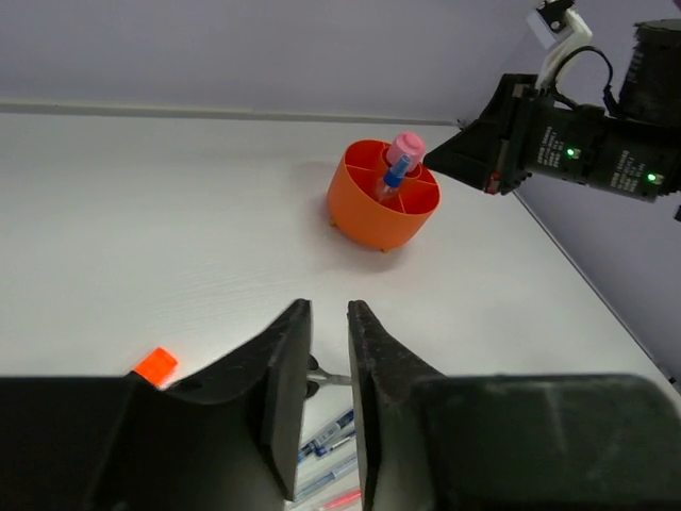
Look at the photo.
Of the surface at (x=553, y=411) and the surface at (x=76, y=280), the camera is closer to the surface at (x=553, y=411).
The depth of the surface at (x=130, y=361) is 15.4 in.
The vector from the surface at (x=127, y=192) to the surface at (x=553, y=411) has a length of 22.1 in.
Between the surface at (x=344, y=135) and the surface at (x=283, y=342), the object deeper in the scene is the surface at (x=344, y=135).
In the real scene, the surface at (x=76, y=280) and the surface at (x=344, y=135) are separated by 19.8 in, point to point.
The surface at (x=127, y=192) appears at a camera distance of 19.9 in.
